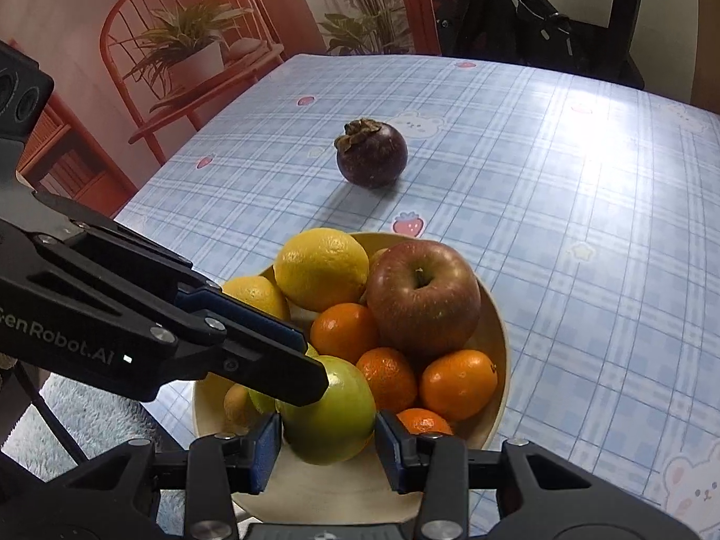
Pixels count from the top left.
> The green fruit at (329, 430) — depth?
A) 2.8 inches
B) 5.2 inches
B
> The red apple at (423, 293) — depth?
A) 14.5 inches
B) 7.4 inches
B
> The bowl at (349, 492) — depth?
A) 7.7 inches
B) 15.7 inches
A
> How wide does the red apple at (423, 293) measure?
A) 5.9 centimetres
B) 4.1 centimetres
A
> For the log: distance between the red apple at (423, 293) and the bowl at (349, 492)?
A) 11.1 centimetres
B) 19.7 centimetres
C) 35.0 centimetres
A
